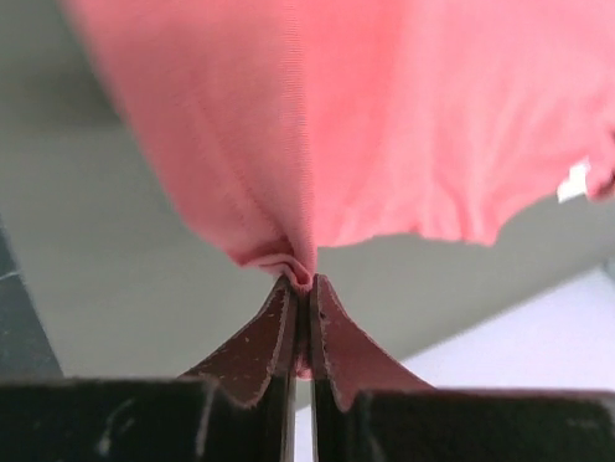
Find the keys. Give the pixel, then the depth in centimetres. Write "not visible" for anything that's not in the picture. not visible
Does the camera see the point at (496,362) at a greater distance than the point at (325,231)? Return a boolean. true
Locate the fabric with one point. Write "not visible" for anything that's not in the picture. (417,76)
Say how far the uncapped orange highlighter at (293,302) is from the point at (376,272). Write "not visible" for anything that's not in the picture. not visible
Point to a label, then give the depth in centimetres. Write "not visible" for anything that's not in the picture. (573,180), 37.4 cm
